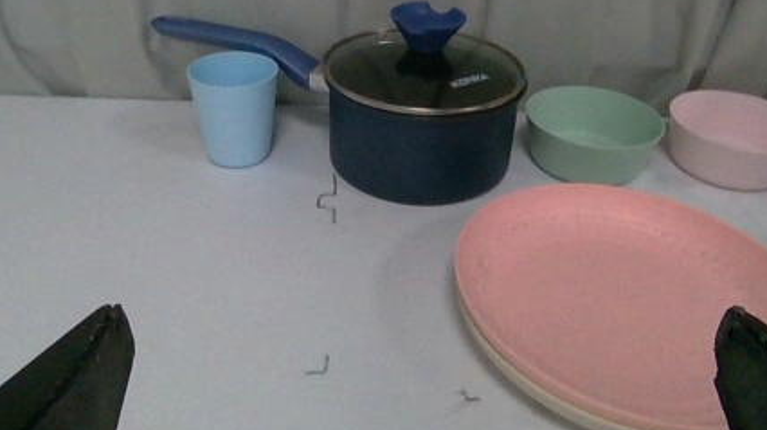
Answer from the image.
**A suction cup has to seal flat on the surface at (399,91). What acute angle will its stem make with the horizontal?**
87°

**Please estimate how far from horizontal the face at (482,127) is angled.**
83°

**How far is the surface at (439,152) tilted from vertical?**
6°

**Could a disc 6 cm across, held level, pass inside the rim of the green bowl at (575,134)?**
Yes

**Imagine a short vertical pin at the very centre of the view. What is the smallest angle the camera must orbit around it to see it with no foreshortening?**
35°

